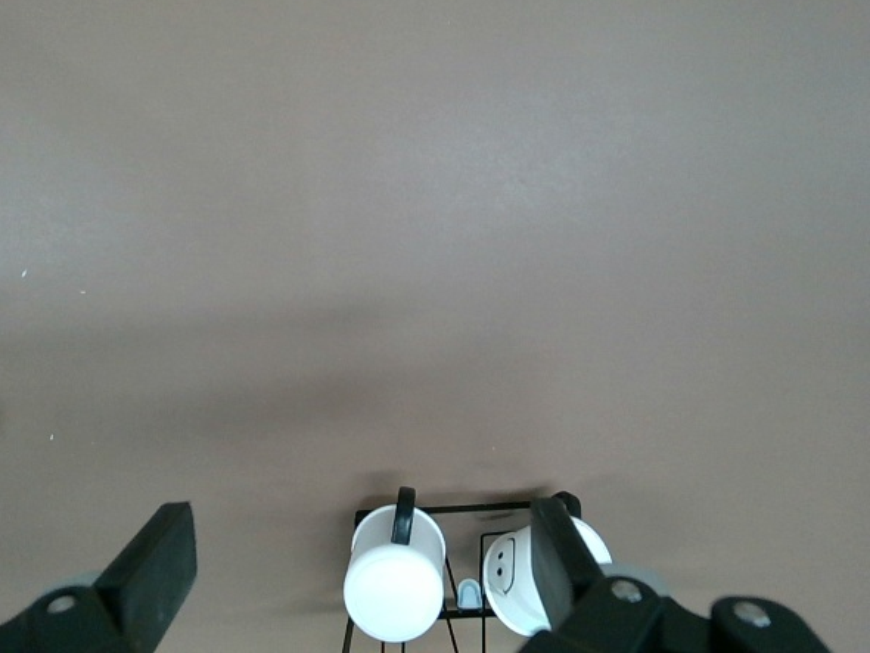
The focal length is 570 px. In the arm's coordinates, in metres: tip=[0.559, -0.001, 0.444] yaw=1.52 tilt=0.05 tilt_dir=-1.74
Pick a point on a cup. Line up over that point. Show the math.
Cup: at (392, 590)
Going straight down, the gripper lands at: (408, 311)
Offset right in the image ≈ -0.011 m
Offset up in the image ≈ -0.227 m
Image right, in the arm's axes = (cos(yaw), sin(yaw)) = (cos(1.52), sin(1.52)) = (0.051, 0.999)
Image up, in the arm's axes = (-sin(yaw), cos(yaw)) = (-0.999, 0.051)
Move = offset right × image right + offset up × image up = -0.011 × (0.051, 0.999) + (-0.227) × (-0.999, 0.051) = (0.226, -0.023) m
Target = tip + move = (0.559, -0.001) + (0.226, -0.023) = (0.785, -0.024) m
Length of the move = √(0.226² + (-0.023)²) = 0.227 m
Lined up before the move (within 0.02 m)? 0.227 ≥ 0.02, so no
